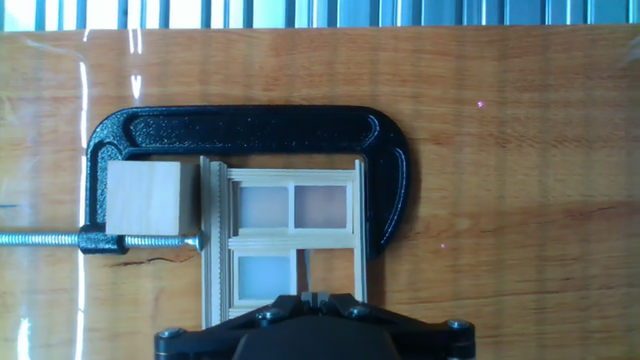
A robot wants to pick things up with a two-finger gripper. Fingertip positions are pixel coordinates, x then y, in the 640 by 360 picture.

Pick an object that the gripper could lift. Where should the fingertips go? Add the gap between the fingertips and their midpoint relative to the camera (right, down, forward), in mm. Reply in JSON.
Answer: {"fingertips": [[155, 247], [175, 153]], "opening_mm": 85, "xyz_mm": [-139, 21, 400]}

